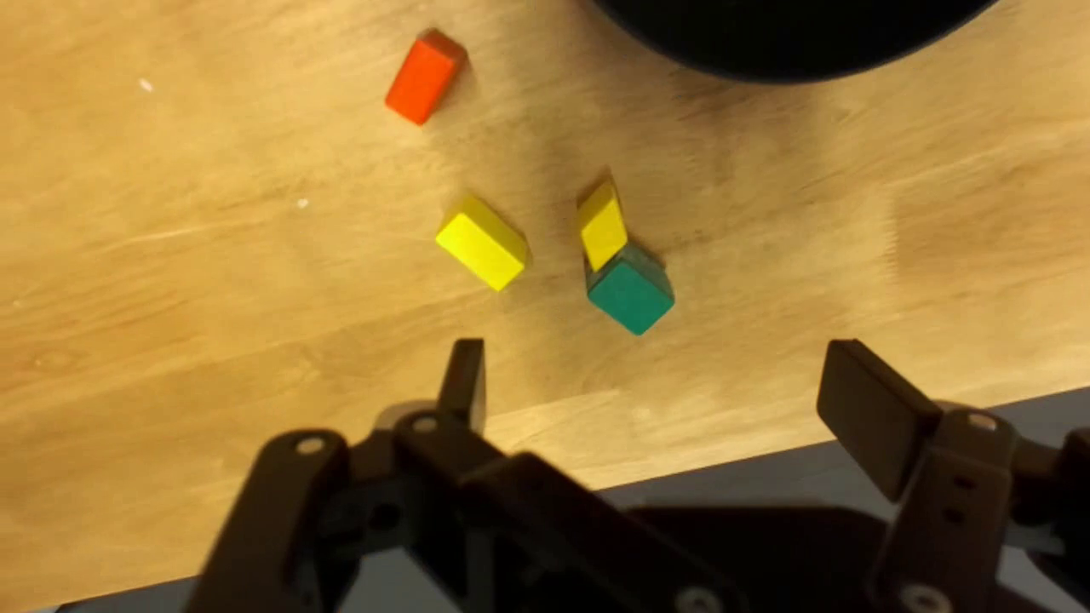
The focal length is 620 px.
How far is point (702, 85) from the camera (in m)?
0.258
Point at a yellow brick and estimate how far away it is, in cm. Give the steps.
Pixel: (483, 243)
Endpoints: (449, 213), (521, 272)
Size in pixels = sqrt((521 - 449)^2 + (272 - 213)^2) = 93 px
Physical size: about 3.9 cm
Distance = focal length * physical size / size in pixels = 620 * 3.9 / 93 = 26.0 cm
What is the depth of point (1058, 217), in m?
0.284
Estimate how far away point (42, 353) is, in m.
0.331
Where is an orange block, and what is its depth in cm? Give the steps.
Pixel: (426, 78)
Endpoints: (403, 63), (448, 91)
Size in pixels = sqrt((448 - 403)^2 + (91 - 63)^2) = 53 px
Physical size: about 1.8 cm
Distance = focal length * physical size / size in pixels = 620 * 1.8 / 53 = 21.1 cm
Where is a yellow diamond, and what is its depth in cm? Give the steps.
Pixel: (601, 225)
Endpoints: (579, 230), (623, 219)
Size in pixels = sqrt((623 - 579)^2 + (230 - 219)^2) = 45 px
Physical size: about 1.9 cm
Distance = focal length * physical size / size in pixels = 620 * 1.9 / 45 = 26.2 cm
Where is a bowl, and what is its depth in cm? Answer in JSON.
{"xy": [792, 38], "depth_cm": 21.1}
